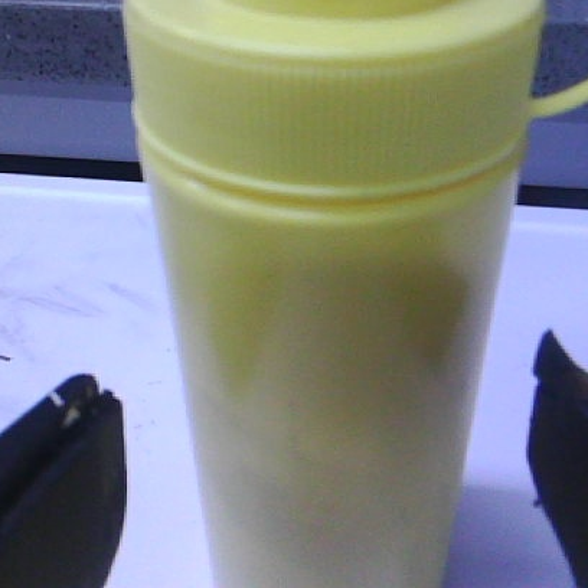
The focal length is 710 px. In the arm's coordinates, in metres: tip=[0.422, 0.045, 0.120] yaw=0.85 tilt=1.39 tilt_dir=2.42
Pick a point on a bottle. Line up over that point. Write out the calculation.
Bottle: pixel (332, 54)
Spot straight below the gripper: (324, 420)
Error right in the image ≈ 0.002 m
Error up in the image ≈ 0.001 m
Image right, in the arm's axes = (cos(yaw), sin(yaw)) = (cos(0.85), sin(0.85)) = (0.660, 0.751)
Image up, in the arm's axes = (-sin(yaw), cos(yaw)) = (-0.751, 0.660)
Move = error right · image right + error up · image up = 0.002 · (0.660, 0.751) + 0.001 · (-0.751, 0.660) = (0.001, 0.002) m
Goal = tip + move = (0.422, 0.045) + (0.001, 0.002) = (0.423, 0.047) m
Length of the move = √(0.001² + 0.002²) = 0.002 m
Lined up to begin with (within 0.02 m)? 0.002 < 0.02, so yes
